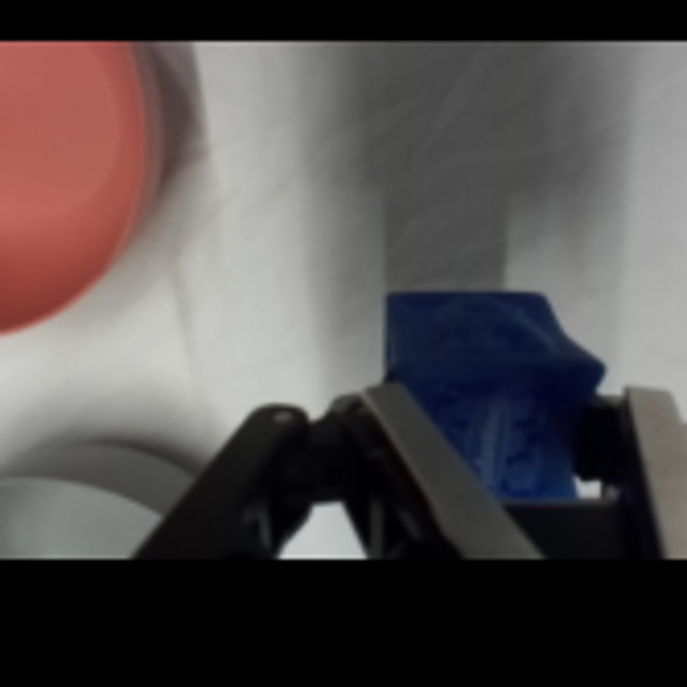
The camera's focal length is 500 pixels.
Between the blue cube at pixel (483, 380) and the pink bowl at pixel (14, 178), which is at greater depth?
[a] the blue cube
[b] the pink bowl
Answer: [b] the pink bowl
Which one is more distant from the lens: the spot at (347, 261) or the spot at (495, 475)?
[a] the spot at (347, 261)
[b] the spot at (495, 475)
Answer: [a] the spot at (347, 261)
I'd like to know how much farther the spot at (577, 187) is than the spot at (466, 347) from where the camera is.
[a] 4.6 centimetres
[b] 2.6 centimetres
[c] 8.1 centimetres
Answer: [c] 8.1 centimetres
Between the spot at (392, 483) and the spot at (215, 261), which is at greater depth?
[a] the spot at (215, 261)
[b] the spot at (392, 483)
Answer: [a] the spot at (215, 261)
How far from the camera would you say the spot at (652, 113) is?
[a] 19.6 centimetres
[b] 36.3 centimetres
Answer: [a] 19.6 centimetres
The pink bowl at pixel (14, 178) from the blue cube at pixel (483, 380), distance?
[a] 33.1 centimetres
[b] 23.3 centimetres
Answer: [b] 23.3 centimetres
